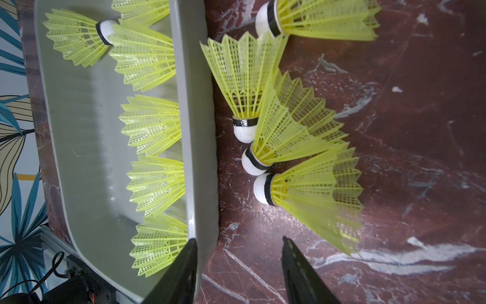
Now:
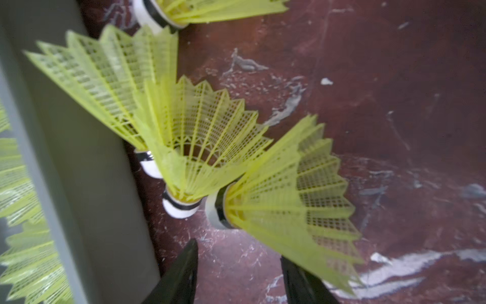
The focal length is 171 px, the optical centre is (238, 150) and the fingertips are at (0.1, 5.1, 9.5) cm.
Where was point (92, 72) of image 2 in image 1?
[228, 59]
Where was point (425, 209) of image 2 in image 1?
[468, 207]
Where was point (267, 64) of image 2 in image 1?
[347, 69]
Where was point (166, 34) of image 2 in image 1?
[279, 39]
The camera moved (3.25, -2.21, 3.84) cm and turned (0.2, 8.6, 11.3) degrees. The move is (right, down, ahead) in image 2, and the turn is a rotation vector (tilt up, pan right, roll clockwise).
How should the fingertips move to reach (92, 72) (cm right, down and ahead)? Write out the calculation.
In image 1: (228, 59)
Lens distortion: small
Corrected for the turn = (228, 59) rotated by (-0.2, -8.6, -11.3) degrees = (184, 64)
Shift in x = 184 - 92 = 92 px
Pixels from centre = 184 - 238 = -54 px
Depth = (focal length * move right - pixels from centre * move ahead) / shift = (171 * 3.25 - (-54) * 3.84) / 92 = (555.75 - (-207.36)) / 92 = 763.11 / 92 = 8.3 cm
Right of the camera: about -7.1 cm
Down from the camera: about -3.5 cm
Offset = (right, down, depth) - fingertips = (-7.1, -3.5, 8.3) - (0.1, 5.1, 9.5) = (-7.2, -8.6, -1.2) cm
Would closing now pinch that exact spot? no
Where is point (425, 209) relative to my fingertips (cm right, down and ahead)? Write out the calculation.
In image 1: (468, 207)
Lens distortion: small
Corrected for the turn = (468, 207) rotated by (-0.2, -8.6, -11.3) degrees = (413, 162)
Shift in y = 162 - 209 = -47 px
Pixels from centre = 162 - 150 = 12 px
Depth = (focal length * move down - pixels from centre * move ahead) / shift = (171 * (-2.21) - 12 * 3.84) / (-47) = (-377.91 - 46.08) / (-47) = -423.99 / (-47) = 9.0 cm
Right of the camera: about 9.9 cm
Down from the camera: about 2.9 cm
Offset = (right, down, depth) - fingertips = (9.9, 2.9, 9.0) - (0.1, 5.1, 9.5) = (9.8, -2.2, -0.5) cm
Would closing now pinch that exact spot? no
